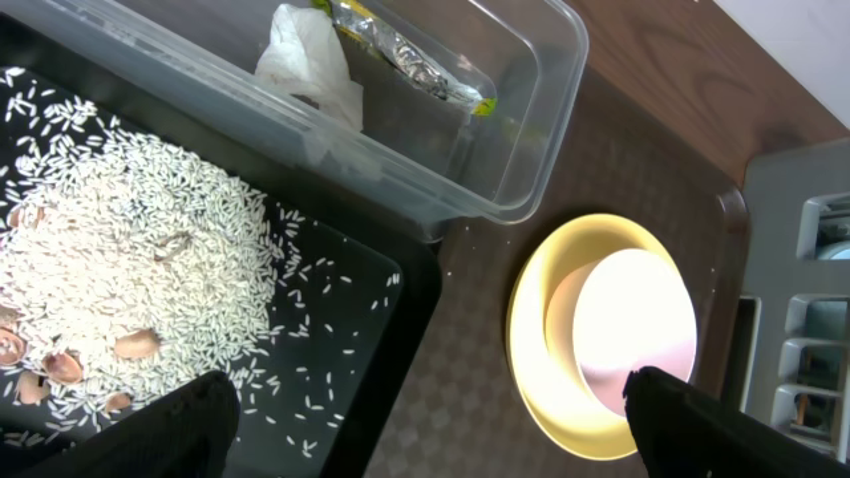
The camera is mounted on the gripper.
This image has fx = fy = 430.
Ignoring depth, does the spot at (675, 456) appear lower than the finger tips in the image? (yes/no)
Yes.

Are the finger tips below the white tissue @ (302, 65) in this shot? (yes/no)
Yes.

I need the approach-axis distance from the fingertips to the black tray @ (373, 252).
Around 18.1 cm to go.

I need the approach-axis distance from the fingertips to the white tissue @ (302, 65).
Around 19.8 cm to go.

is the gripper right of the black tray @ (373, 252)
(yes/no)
Yes

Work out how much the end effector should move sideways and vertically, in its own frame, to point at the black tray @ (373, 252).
Move the gripper 3.6 cm left and 6.0 cm down.

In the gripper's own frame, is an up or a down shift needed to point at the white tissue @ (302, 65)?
The gripper should go up.

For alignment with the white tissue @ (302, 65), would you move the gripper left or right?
For the white tissue @ (302, 65), it's left.

